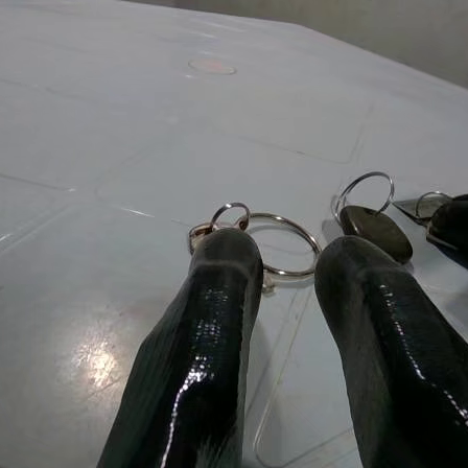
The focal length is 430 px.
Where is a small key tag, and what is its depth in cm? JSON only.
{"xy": [360, 221], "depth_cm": 19.3}
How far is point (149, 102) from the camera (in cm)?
29.6
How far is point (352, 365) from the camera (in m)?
0.080
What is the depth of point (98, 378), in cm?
11.4
